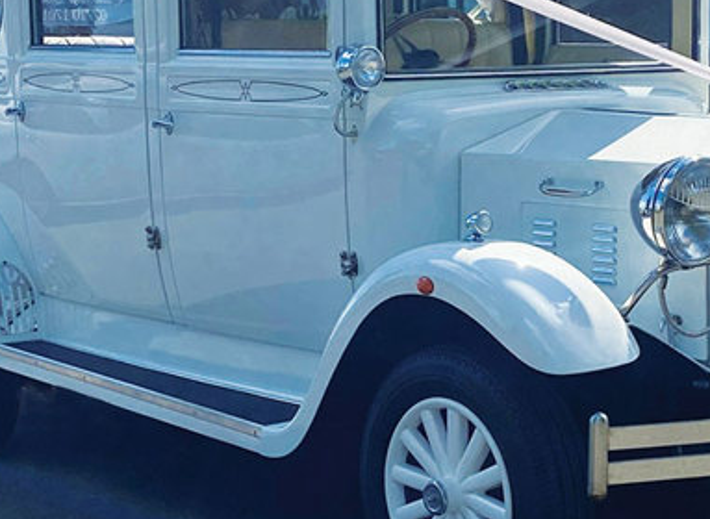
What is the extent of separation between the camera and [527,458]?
3.77 meters

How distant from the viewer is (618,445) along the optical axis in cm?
362

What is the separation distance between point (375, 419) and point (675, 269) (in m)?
0.93

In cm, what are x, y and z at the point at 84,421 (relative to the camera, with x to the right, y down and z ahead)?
(-119, 71, 680)

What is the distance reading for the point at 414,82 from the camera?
4.81 metres

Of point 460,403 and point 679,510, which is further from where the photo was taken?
point 679,510

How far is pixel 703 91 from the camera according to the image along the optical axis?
17.9 ft

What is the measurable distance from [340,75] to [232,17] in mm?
662

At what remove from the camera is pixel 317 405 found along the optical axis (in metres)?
4.34

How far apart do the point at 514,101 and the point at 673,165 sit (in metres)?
1.08

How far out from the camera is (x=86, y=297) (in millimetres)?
5899

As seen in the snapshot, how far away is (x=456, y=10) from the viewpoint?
4932 millimetres

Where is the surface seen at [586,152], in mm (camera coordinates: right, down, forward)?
(682, -314, 4416)

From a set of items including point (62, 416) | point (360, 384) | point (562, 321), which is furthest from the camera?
point (62, 416)

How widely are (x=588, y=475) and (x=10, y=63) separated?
3.32 m

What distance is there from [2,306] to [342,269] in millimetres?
1738

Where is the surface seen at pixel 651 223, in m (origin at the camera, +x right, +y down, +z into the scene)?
(0.76, -0.09, 3.85)

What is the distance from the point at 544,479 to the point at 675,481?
497mm

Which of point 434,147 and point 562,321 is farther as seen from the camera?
point 434,147

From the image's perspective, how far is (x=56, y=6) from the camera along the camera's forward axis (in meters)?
5.82

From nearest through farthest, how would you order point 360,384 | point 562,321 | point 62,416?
point 562,321 < point 360,384 < point 62,416

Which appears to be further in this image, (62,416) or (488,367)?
(62,416)

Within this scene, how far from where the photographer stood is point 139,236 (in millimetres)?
5524
